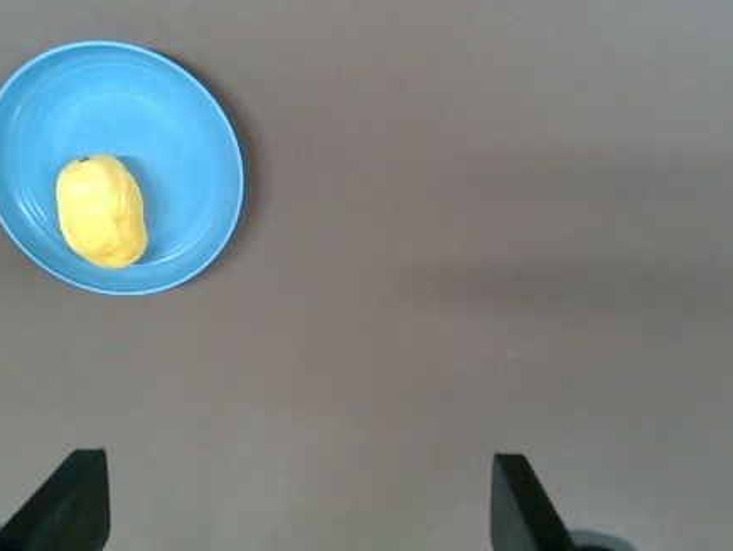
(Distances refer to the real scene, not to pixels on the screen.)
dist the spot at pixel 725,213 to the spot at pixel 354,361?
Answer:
Roughly 332 mm.
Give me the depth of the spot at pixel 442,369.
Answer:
Roughly 583 mm.
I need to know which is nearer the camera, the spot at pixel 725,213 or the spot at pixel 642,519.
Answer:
The spot at pixel 725,213.
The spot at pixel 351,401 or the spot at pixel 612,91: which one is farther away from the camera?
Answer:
The spot at pixel 351,401.
